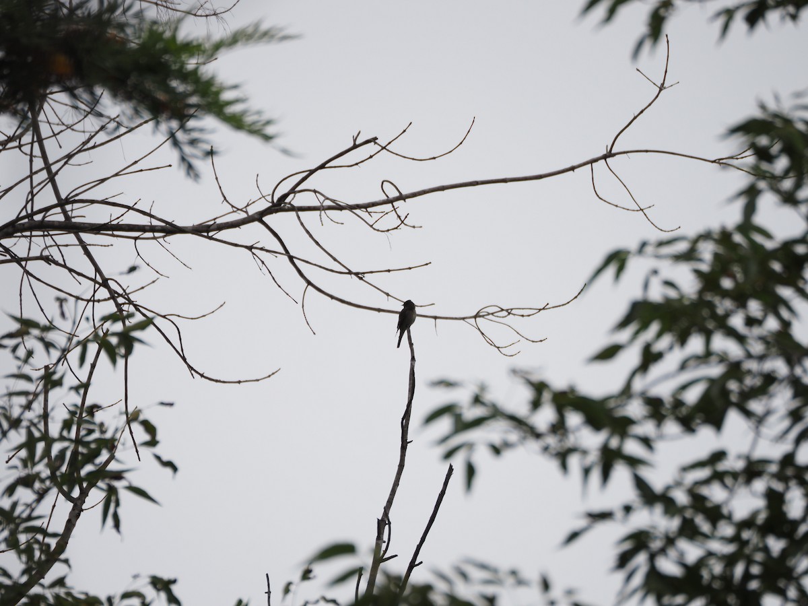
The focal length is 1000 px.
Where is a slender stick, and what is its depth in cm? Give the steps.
Location: (425, 532)
Edge pixels: (398, 598), (452, 466)
Span in the image = √((452 − 398)² + (598 − 466)²) = 143 px
True span ≈ 43.0 cm
Distance = focal length × true span ÷ span in the image = 1000 × 43.0 ÷ 143 = 300.7 cm
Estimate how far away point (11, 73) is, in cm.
288.8
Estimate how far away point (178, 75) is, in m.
3.075
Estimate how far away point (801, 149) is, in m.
3.109
